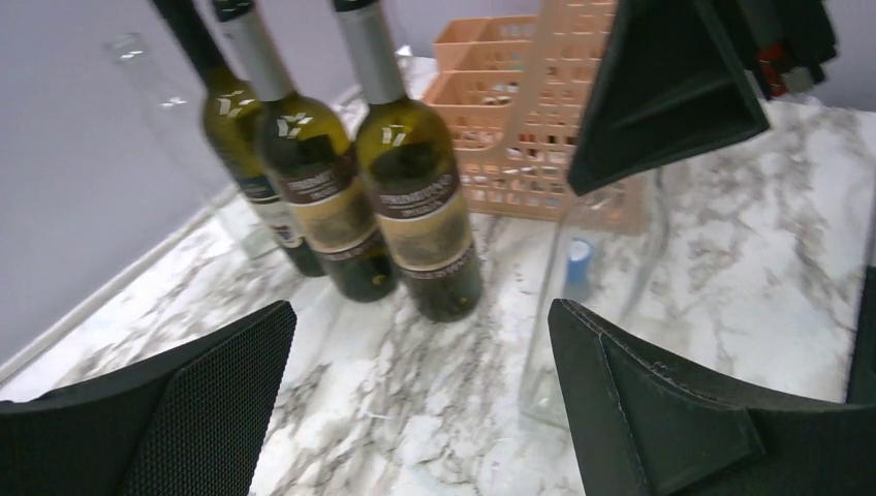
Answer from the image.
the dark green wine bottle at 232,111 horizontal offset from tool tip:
left by 16 cm
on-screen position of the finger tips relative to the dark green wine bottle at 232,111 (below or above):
below
